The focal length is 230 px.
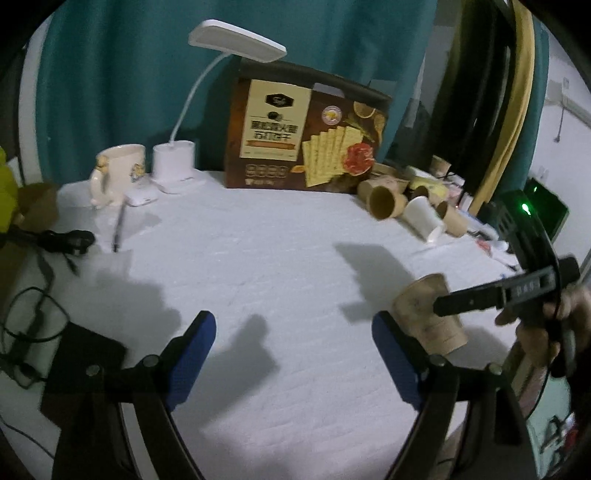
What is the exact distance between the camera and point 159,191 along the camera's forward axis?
0.355 metres

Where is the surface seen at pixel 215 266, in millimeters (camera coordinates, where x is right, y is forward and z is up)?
(-89, 253, -17)

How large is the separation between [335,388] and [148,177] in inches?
17.34

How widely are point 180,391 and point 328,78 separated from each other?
1.514ft

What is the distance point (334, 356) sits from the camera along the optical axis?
0.195m

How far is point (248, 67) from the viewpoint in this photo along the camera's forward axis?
0.909 feet

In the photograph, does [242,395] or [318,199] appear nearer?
[242,395]

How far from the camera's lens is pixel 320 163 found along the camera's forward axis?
439 millimetres

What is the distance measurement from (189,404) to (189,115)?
0.510 metres

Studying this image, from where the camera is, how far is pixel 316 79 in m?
0.319

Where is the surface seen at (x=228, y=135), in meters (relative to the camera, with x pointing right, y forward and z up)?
(-0.112, 0.350, 0.204)

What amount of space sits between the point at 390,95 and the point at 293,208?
35.8 cm

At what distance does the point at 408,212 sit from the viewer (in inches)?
16.98

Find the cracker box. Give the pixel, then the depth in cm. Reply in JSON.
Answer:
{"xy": [303, 129], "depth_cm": 37.9}

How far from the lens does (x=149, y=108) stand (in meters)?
0.332

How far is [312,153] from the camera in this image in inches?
16.42

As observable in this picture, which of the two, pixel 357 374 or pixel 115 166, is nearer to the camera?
pixel 357 374

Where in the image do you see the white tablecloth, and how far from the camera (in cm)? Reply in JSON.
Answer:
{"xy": [258, 258], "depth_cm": 27.9}

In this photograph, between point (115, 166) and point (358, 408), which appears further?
point (115, 166)
